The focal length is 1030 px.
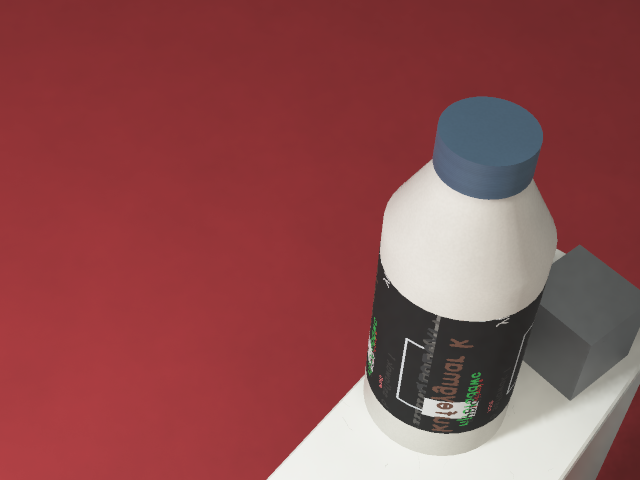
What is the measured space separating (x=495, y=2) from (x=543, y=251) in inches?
26.26

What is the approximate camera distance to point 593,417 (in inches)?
15.17

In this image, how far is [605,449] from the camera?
45.4 cm

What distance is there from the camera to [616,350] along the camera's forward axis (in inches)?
15.37

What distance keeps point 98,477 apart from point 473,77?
0.458 meters

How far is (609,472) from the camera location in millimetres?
609

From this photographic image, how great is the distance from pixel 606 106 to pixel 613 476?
345 millimetres

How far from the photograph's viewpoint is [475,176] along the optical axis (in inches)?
11.31

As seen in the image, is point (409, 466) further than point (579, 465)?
No

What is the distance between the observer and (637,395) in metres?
0.647

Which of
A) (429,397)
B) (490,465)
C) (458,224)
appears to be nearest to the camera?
(458,224)

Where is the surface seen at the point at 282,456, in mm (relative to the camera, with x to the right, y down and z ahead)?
(-22, 128, 608)

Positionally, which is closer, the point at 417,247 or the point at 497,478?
the point at 417,247

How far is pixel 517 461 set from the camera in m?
0.371

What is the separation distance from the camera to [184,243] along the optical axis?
720 mm

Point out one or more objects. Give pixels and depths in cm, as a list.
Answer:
- cube (582, 322): 37.1 cm

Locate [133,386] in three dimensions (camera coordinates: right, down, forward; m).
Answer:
(-0.115, 0.091, 0.637)

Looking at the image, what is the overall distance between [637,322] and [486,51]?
534mm
